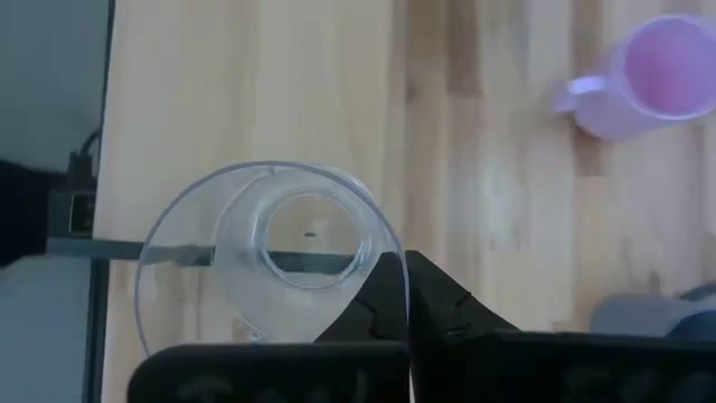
(1) does pixel (432, 113) exceed 0.2 m in distance from the camera
Solution: Yes.
(2) does pixel (487, 124) exceed 0.28 m in distance from the camera
Solution: Yes.
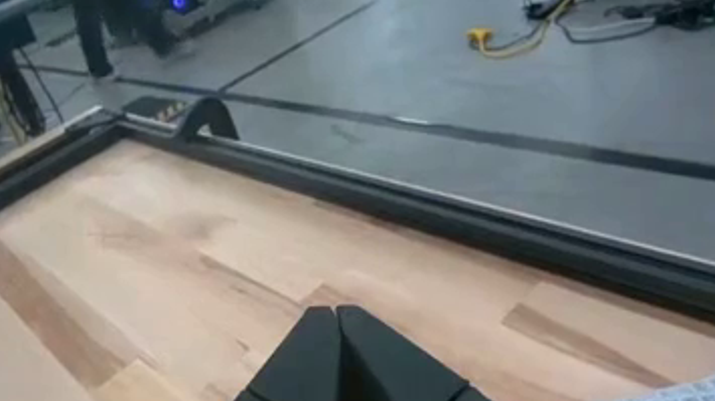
(3) does pixel (357, 121) exceed 4.3 m in distance from the camera
Solution: No.
(4) does pixel (1, 83) exceed 0.85 m in distance from the camera
Solution: Yes.
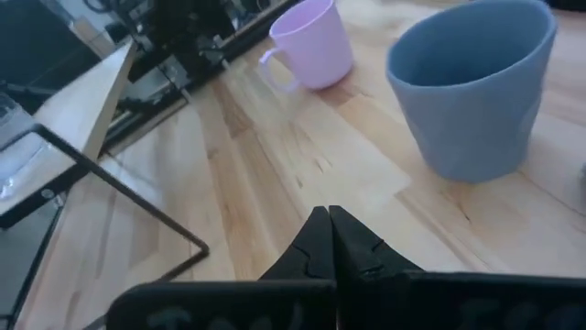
(5) does pixel (377, 82) exceed 0.2 m in distance from the camera
Solution: Yes.
(6) does pixel (558, 65) exceed 0.4 m in distance from the camera
Solution: No.
